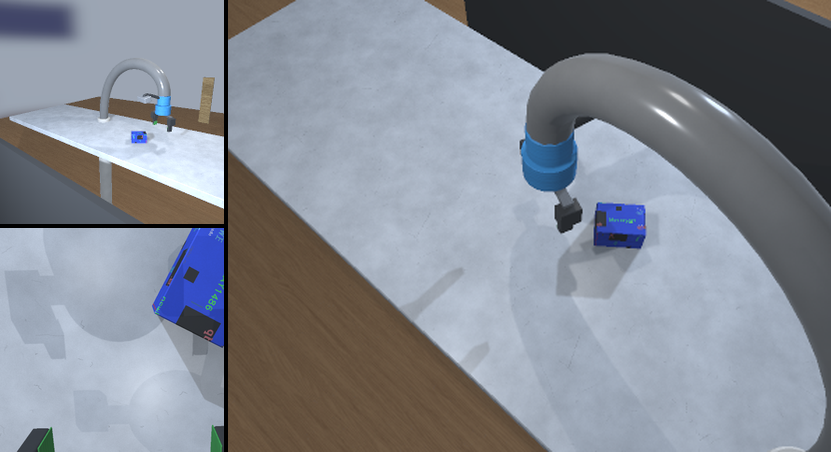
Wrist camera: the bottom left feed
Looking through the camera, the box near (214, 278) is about 0.159m away.
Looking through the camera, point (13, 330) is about 0.231m away.
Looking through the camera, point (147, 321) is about 0.216m away.
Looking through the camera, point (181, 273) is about 0.161m away.
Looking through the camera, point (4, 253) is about 0.216m away.
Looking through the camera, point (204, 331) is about 0.168m away.
